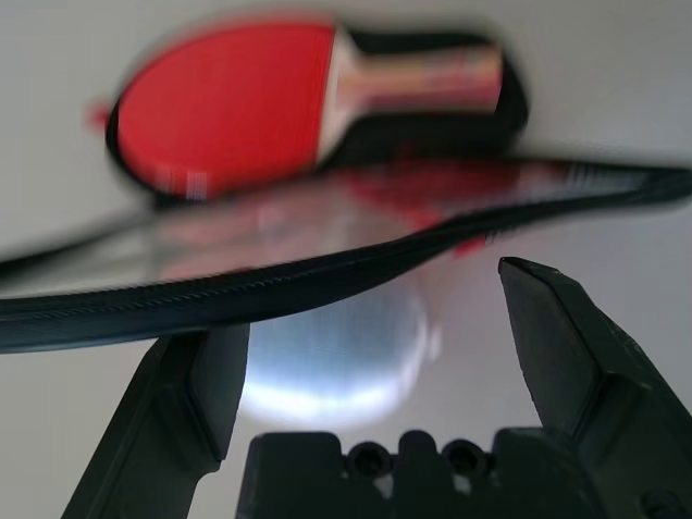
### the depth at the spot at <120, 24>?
14.4 in

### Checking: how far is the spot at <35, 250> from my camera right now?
10.6 in

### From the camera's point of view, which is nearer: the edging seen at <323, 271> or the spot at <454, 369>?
the edging seen at <323, 271>

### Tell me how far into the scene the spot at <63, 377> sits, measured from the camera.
9.2 in

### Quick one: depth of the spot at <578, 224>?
9.7 in

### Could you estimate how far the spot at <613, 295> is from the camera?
8.9 in

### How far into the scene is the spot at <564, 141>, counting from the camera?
10.8 in

